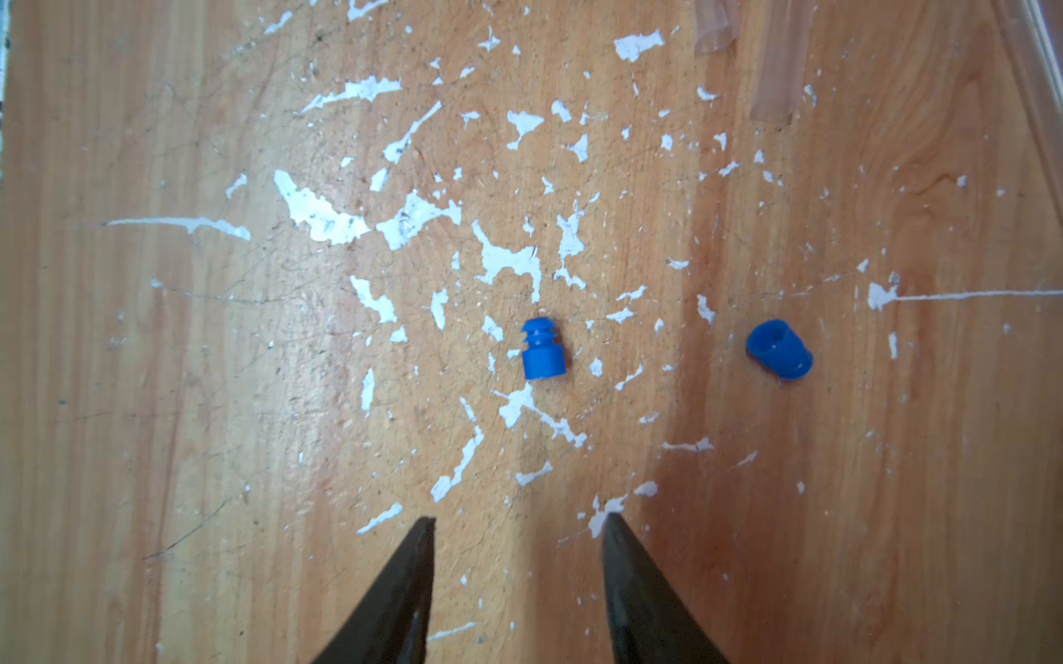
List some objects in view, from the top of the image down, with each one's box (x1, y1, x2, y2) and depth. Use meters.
clear plastic tube: [750, 0, 813, 124]; 0.152 m
blue plastic cap: [522, 317, 566, 381]; 0.135 m
blue plastic cap: [747, 320, 814, 381]; 0.142 m

